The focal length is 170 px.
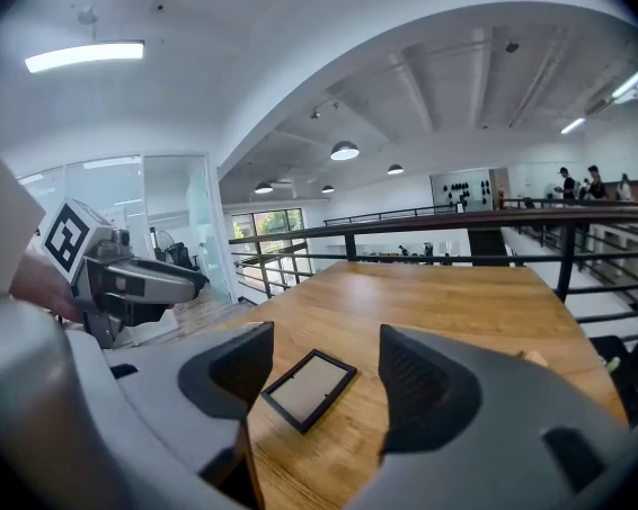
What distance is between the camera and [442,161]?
3909 millimetres

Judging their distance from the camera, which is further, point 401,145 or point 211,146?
point 401,145

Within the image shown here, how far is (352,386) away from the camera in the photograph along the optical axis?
0.265 m

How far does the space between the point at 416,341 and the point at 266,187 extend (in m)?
4.924

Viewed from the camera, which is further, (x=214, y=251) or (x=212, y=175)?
(x=214, y=251)

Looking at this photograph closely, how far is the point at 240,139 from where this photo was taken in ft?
5.336

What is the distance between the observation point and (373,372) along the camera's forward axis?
0.286 meters

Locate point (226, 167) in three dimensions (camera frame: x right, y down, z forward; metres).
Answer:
(-1.409, -1.301, 2.193)

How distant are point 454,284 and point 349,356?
461mm

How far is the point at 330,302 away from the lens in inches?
23.06

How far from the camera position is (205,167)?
2.024 m

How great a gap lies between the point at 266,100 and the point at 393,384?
1.977 metres

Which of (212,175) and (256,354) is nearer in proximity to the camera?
(256,354)

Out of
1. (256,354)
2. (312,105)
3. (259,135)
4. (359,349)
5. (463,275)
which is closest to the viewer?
(256,354)

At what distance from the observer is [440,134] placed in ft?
11.264

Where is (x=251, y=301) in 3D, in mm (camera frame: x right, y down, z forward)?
(-983, 685, 2389)

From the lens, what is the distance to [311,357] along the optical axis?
1.124ft

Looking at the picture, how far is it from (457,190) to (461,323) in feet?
20.000

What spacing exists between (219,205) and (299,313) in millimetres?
2376

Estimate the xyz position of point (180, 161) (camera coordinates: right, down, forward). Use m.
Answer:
(-1.987, -1.298, 1.842)

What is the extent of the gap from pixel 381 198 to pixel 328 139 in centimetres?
277.8

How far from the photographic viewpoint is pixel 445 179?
4396 millimetres

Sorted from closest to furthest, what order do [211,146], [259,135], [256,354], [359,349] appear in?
[256,354], [359,349], [259,135], [211,146]
